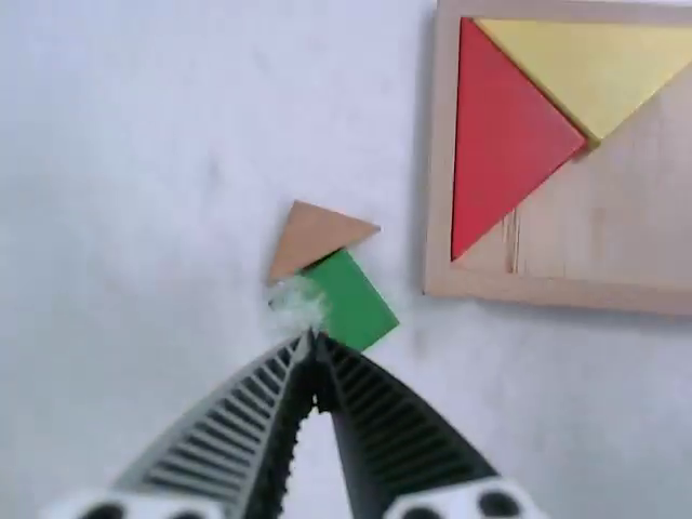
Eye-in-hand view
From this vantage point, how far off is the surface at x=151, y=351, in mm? 185mm.
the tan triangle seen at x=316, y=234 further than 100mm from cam Yes.
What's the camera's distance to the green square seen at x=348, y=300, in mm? 174mm.
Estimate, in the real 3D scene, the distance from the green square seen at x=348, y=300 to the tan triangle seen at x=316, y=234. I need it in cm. 2.7cm.
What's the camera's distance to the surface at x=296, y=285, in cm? 17.7cm.
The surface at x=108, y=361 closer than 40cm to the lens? Yes.
